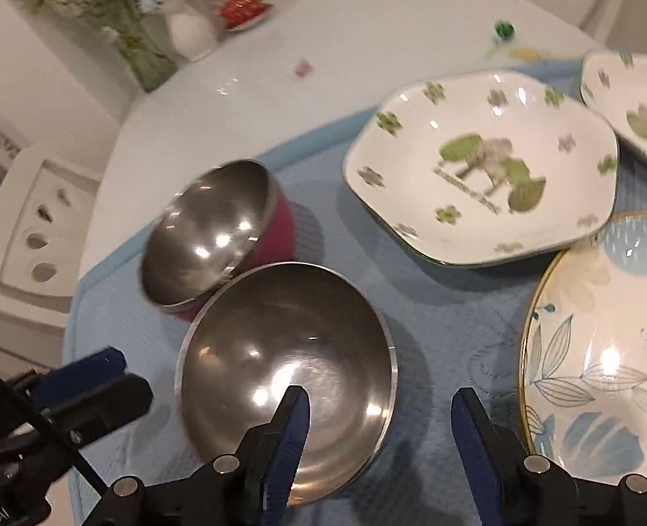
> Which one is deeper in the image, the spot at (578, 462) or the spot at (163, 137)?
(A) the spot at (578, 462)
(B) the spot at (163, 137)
B
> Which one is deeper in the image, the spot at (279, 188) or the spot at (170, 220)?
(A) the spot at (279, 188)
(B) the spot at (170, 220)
B
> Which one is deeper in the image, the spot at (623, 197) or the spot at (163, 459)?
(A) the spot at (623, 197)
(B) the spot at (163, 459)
B
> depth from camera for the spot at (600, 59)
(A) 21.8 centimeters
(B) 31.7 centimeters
A
